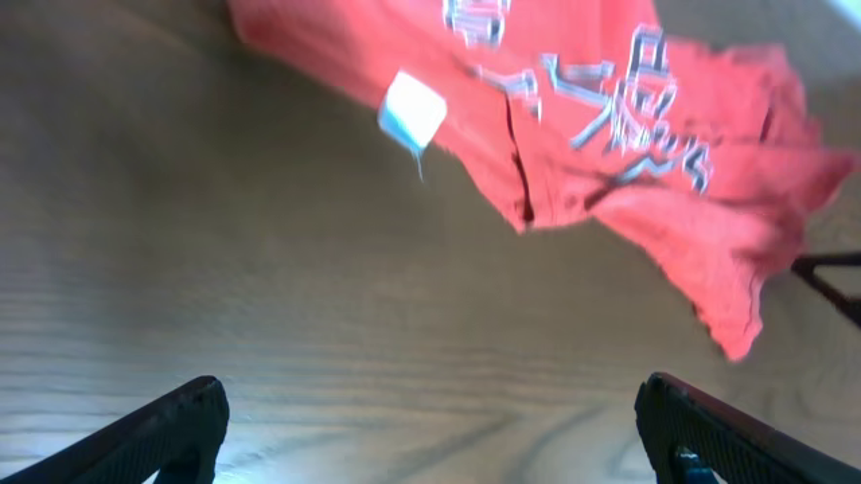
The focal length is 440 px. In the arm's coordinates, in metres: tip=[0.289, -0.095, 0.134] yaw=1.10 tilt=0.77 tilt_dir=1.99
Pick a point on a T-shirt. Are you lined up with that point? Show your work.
T-shirt: pixel (643, 132)
Spot straight below the gripper: (282, 336)
Error right in the picture ~ 0.293 m
Error up in the picture ~ 0.160 m
Picture right, in the arm's axes = (cos(yaw), sin(yaw)) = (cos(1.10), sin(1.10)) = (0.454, 0.891)
Picture up, in the arm's axes = (-sin(yaw), cos(yaw)) = (-0.891, 0.454)
Move = error right * picture right + error up * picture up = 0.293 * (0.454, 0.891) + 0.160 * (-0.891, 0.454) = (-0.010, 0.334) m
Target = tip + move = (0.289, -0.095) + (-0.010, 0.334) = (0.279, 0.239) m
Length of the move = sqrt((-0.010)**2 + 0.334**2) = 0.334 m
Lined up (within 0.02 m)? 0.334 >= 0.02, so no
